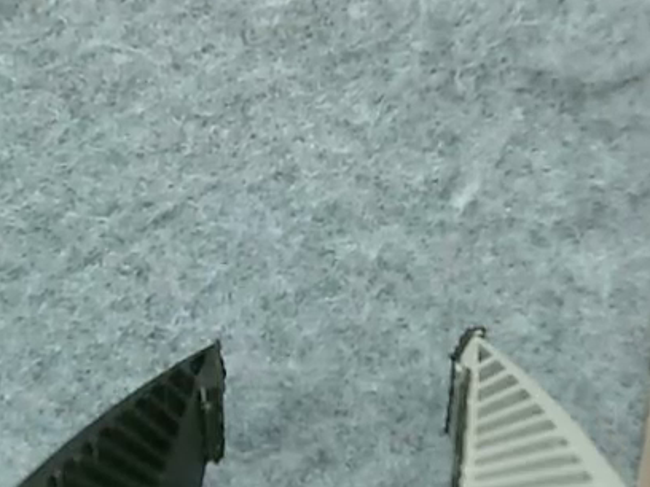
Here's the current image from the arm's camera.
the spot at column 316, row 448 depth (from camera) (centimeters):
14
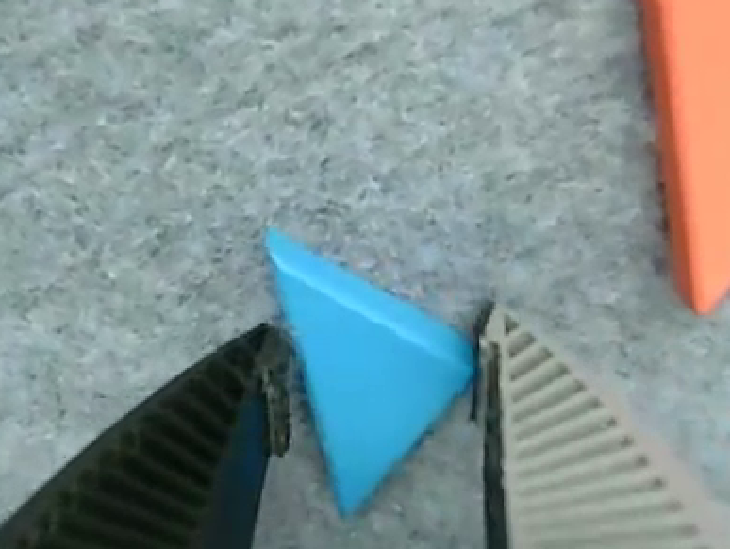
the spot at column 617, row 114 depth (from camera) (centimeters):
11
